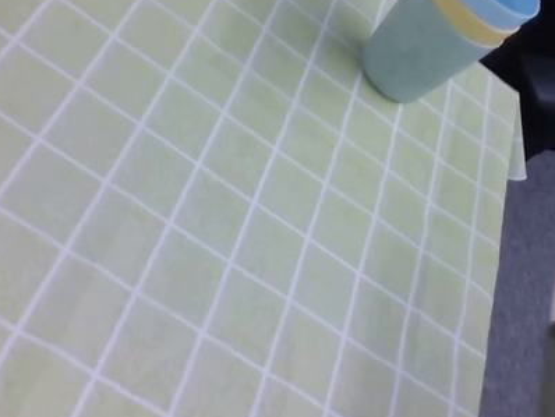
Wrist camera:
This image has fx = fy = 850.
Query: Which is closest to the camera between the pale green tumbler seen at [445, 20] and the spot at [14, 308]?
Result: spot at [14, 308]
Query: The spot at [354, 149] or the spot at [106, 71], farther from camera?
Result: spot at [354, 149]
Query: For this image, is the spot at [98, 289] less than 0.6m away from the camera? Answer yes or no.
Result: yes
